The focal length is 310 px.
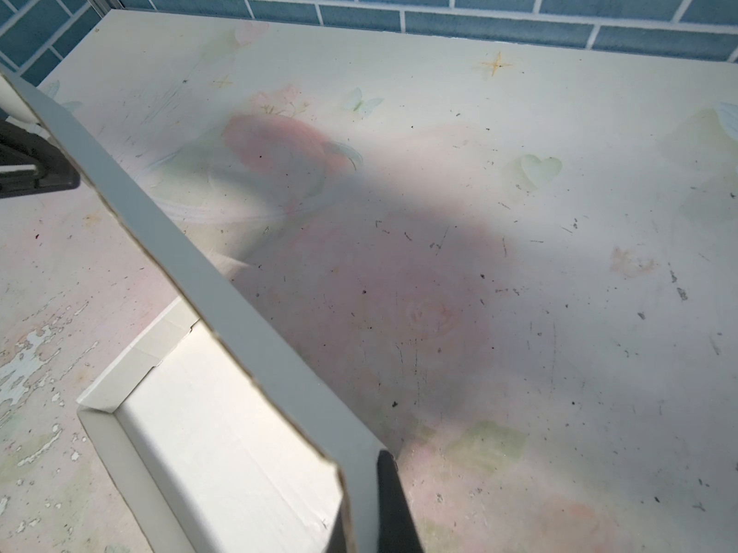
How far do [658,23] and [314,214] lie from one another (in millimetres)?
381

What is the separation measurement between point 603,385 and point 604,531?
3.12 inches

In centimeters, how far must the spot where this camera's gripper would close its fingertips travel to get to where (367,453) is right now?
0.7

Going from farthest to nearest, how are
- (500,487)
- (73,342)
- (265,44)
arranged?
1. (265,44)
2. (73,342)
3. (500,487)

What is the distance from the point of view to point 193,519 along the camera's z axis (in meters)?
0.213

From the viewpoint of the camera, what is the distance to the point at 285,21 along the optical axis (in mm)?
471

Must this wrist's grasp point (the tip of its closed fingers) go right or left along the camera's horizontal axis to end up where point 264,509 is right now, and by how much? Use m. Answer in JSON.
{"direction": "left", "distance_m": 0.071}

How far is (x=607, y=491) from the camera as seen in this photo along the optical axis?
18.2 centimetres

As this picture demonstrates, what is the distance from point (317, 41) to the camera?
0.417m

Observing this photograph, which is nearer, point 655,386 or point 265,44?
point 655,386

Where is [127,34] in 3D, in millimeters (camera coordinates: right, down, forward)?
(-380, -358, 509)

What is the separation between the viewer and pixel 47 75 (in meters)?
0.502

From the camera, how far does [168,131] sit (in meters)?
0.395

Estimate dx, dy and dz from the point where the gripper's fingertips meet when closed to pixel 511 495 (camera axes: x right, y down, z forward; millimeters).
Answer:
(90, 74, 97)

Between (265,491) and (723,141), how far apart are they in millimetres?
444

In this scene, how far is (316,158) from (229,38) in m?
0.275

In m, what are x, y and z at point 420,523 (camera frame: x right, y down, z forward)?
(0.032, 0.146, 0.191)

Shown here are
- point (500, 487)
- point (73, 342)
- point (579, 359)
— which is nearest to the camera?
point (500, 487)

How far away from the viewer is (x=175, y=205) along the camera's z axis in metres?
0.340

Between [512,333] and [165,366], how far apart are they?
11.11 inches

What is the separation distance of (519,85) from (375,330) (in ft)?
0.912

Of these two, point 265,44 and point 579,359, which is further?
point 265,44

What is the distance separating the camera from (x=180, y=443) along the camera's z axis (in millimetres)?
236

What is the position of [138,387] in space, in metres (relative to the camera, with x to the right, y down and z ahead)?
(-0.194, 0.088, 0.259)

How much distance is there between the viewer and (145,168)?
37.4 centimetres

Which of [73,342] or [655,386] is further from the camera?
[73,342]

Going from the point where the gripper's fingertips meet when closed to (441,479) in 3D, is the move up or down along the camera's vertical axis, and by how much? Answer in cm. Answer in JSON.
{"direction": "down", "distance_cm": 7.0}
